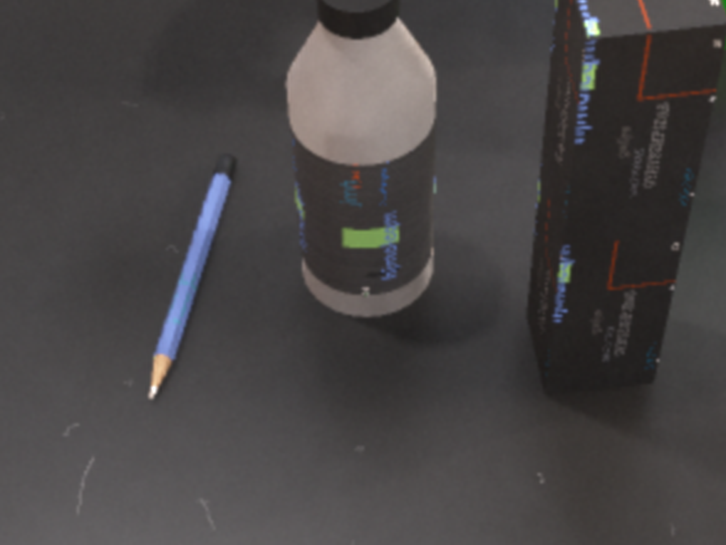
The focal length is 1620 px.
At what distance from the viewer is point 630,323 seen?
2.072ft

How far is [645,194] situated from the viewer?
0.571m

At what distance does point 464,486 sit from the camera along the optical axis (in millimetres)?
640

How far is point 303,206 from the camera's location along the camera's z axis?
2.157ft

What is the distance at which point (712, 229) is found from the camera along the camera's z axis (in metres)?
0.718

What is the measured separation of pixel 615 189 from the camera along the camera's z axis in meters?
0.567

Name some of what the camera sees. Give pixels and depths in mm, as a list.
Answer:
- box (620, 157): 554 mm
- bottle (363, 144): 608 mm
